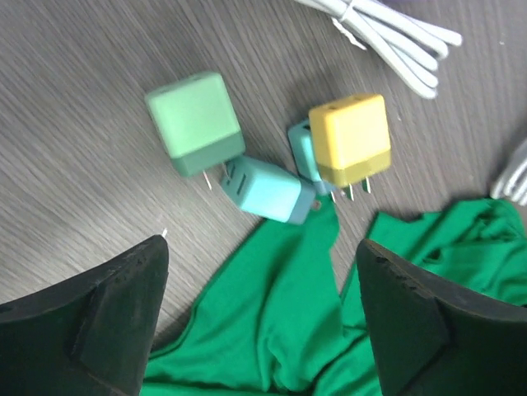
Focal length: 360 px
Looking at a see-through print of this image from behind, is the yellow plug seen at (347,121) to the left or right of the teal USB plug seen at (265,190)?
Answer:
left
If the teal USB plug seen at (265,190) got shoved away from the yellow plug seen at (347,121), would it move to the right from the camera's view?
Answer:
no
